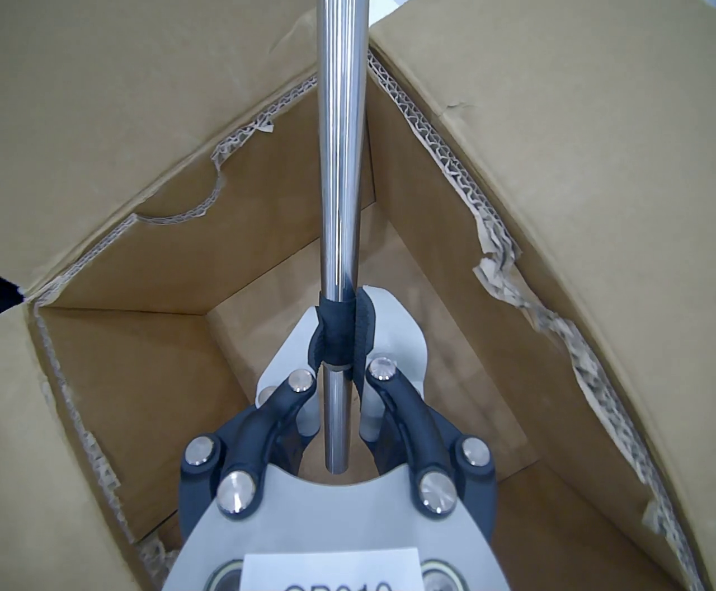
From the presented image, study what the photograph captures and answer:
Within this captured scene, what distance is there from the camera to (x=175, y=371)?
0.700 feet

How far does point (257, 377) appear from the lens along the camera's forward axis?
27.4 cm

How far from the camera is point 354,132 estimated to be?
3.52 inches

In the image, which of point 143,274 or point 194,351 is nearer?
point 143,274

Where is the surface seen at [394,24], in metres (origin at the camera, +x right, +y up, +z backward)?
(0.020, 0.125, -0.117)

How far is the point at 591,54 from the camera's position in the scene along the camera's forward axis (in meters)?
0.097

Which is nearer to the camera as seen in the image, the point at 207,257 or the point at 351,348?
the point at 351,348

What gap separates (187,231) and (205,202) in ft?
0.082

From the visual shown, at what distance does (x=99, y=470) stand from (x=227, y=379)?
0.131 metres

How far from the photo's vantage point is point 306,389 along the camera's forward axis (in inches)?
3.27

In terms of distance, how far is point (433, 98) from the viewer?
113 millimetres

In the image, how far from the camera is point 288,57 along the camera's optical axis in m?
0.124

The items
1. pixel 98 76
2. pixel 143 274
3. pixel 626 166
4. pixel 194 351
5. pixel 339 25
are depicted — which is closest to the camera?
pixel 339 25

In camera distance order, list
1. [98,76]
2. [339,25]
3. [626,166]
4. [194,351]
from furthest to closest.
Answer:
[194,351] > [98,76] > [626,166] > [339,25]

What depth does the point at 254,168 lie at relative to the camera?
0.495 feet

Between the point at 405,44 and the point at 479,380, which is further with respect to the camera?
the point at 479,380

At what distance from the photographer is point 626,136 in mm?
96

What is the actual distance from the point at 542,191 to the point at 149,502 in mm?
244

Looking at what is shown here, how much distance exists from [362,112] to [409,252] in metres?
0.179

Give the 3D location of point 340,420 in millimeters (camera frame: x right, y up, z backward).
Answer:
(-6, -69, -147)

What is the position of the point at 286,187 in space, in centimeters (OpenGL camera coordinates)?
(-4.4, 7.1, -18.0)

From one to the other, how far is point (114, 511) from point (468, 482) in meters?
0.172

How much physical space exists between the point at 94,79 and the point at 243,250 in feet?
0.424
